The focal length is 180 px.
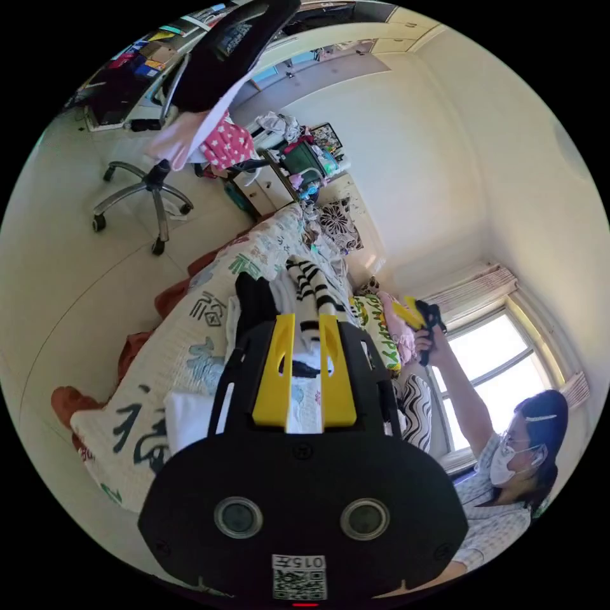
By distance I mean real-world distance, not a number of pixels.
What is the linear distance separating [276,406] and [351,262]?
2154mm

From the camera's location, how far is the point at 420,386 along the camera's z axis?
1.33 m

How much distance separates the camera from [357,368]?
0.08 meters

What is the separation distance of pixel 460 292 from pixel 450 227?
0.83 meters

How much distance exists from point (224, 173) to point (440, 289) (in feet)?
9.13

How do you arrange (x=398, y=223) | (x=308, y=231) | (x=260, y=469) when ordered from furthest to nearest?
(x=398, y=223) > (x=308, y=231) > (x=260, y=469)

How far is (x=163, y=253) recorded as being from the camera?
0.71 m

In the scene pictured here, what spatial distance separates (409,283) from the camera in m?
2.26

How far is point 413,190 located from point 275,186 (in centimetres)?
144.1

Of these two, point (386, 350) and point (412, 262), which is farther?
point (412, 262)

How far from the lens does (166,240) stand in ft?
2.16

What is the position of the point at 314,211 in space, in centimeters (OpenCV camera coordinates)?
(5.2, -90.3, 147.1)

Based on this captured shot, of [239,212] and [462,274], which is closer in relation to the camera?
[239,212]

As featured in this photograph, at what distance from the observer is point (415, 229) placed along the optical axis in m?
1.76

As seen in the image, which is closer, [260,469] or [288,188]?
[260,469]

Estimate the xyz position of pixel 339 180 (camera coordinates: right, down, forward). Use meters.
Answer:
(0.314, -1.343, 1.529)

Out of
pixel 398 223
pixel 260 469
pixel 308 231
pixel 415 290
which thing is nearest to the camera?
pixel 260 469

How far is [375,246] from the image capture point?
1.98 m

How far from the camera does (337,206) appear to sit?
1.55 m

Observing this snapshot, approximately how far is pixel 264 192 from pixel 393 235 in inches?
59.13

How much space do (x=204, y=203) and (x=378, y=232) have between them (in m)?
1.79

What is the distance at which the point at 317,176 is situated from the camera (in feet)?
4.36

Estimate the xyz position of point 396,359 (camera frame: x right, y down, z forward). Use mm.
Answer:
(788, 432, 1469)
